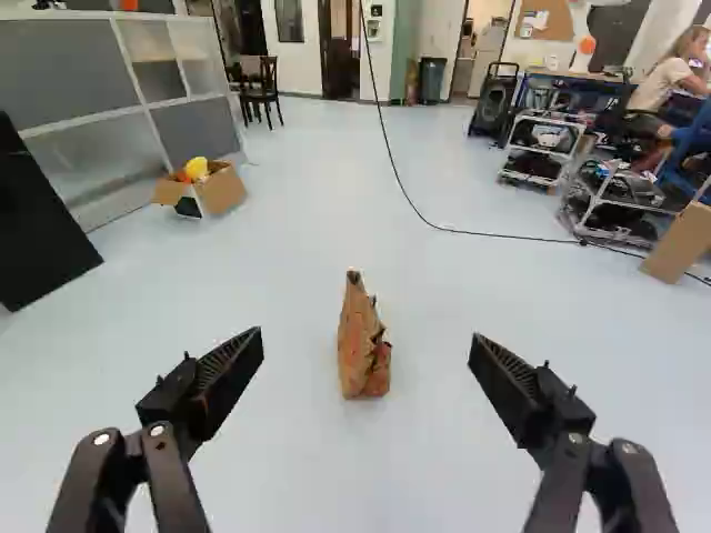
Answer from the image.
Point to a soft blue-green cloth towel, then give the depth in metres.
I can't tell, because I don't see any soft blue-green cloth towel.

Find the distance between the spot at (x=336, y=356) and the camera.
Estimated at 1.17 metres.

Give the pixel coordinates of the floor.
(x=278, y=268)

